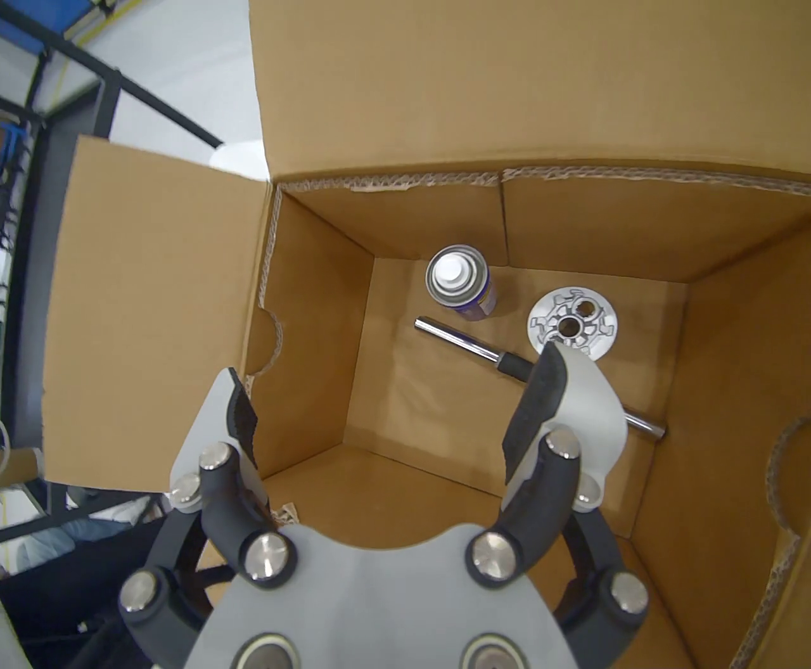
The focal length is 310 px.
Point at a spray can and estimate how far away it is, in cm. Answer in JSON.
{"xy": [457, 275], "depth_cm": 20.0}
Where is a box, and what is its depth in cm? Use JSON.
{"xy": [629, 152], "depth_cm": 11.8}
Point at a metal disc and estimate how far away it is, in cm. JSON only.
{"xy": [575, 317], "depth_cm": 21.7}
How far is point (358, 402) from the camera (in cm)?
34.7
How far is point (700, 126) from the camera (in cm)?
10.4
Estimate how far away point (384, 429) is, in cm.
33.4
